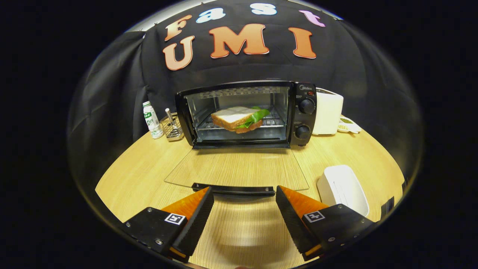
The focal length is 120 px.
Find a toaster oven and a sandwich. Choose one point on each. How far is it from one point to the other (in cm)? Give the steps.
Toaster oven: pixel (286, 97), depth ≈ 25.4 cm
Sandwich: pixel (239, 118), depth ≈ 26.3 cm
Gap in the image plane ≈ 12.1 cm
Depth gap = 26.3 - 25.4 = 0.9 cm
Distance = sqrt(gap in the image plane^2 + depth gap^2) = sqrt(12.1^2 + 0.9^2) = 12.1 cm
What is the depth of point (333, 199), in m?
0.123
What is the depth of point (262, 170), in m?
0.266
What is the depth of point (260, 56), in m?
0.523
